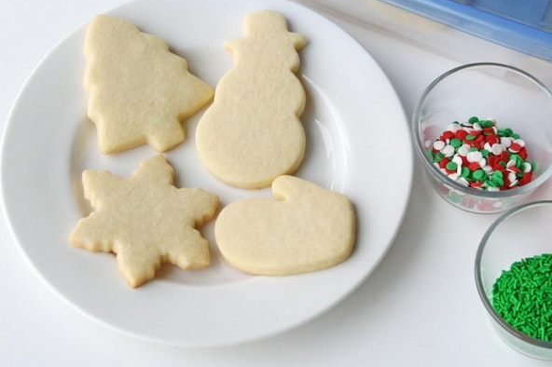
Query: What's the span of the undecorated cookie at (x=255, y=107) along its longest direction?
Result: Based on the photo, the length of the undecorated cookie at (x=255, y=107) is estimated at 4.0 inches.
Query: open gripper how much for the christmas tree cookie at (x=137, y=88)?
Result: For the christmas tree cookie at (x=137, y=88), the width is 2.5 inches.
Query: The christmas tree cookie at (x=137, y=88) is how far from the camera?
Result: From where the picture was taken, the christmas tree cookie at (x=137, y=88) is about 26.6 inches away.
